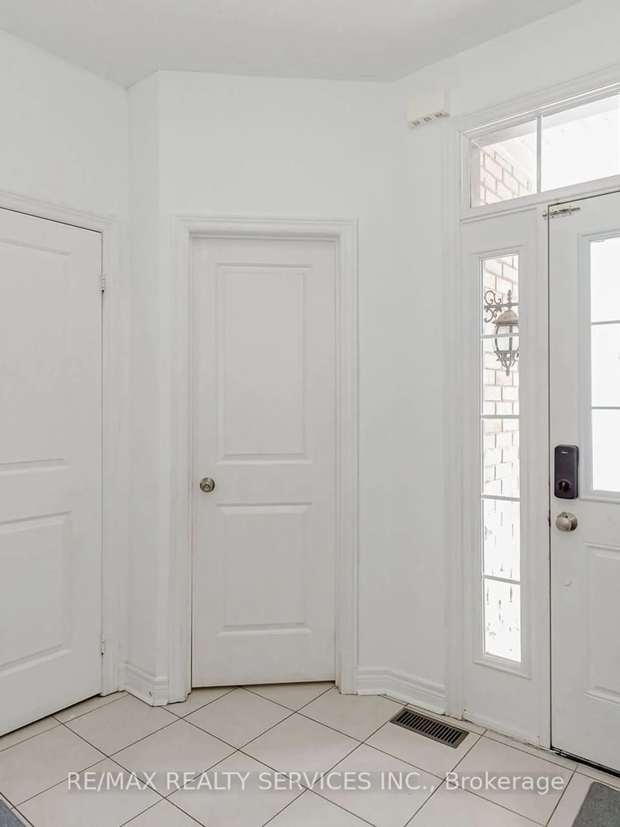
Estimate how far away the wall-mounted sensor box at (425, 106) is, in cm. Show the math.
Endpoints: (406, 115), (449, 101)
Real span ≈ 17.9 cm
Apparent span = sqrt((449 - 406)^2 + (115 - 101)^2) = 45 px
Focal length ≈ 590 px
Distance = focal length * real span / apparent span = 590 * 17.9 / 45 = 234.7 cm
